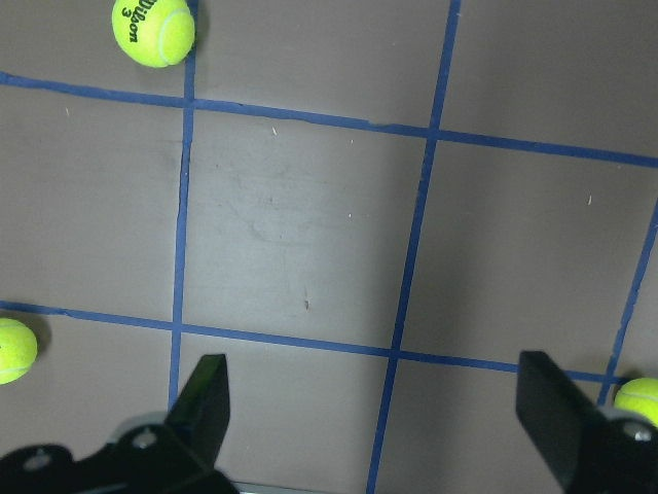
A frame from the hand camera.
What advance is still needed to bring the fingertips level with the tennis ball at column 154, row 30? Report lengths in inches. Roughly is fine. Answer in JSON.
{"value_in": 10}
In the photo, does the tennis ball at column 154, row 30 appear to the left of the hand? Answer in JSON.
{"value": true}
